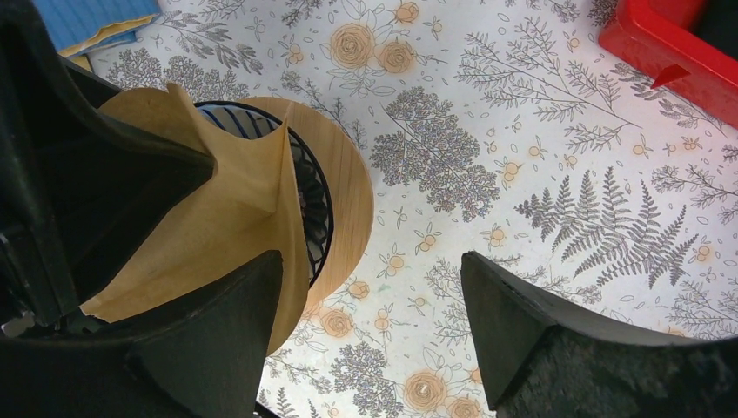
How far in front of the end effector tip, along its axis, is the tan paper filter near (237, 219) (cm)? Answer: 1.9 cm
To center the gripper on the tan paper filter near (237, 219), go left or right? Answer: left
